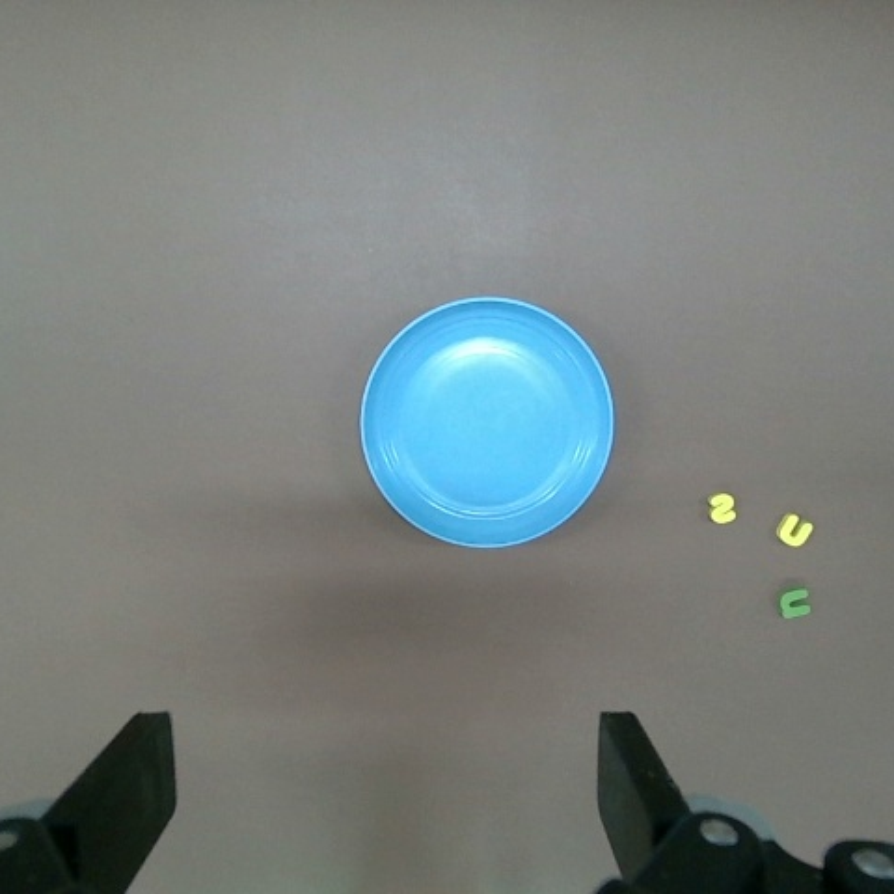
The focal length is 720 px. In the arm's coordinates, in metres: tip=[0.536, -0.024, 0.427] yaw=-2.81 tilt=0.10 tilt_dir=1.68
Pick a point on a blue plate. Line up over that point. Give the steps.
Blue plate: at (488, 414)
Where the gripper would land: (433, 432)
Offset right in the picture ≈ 0.045 m
Offset up in the picture ≈ 0.013 m
Picture right, in the arm's axes = (cos(yaw), sin(yaw)) = (cos(-2.81), sin(-2.81)) = (-0.946, -0.326)
Picture up, in the arm's axes = (-sin(yaw), cos(yaw)) = (0.326, -0.946)
Move = offset right × picture right + offset up × picture up = 0.045 × (-0.946, -0.326) + 0.013 × (0.326, -0.946) = (-0.038, -0.027) m
Target = tip + move = (0.536, -0.024) + (-0.038, -0.027) = (0.498, -0.051) m
Distance to move = √((-0.038)² + (-0.027)²) = 0.047 m
Lined up to begin with (within 0.02 m)? 0.047 ≥ 0.02, so no
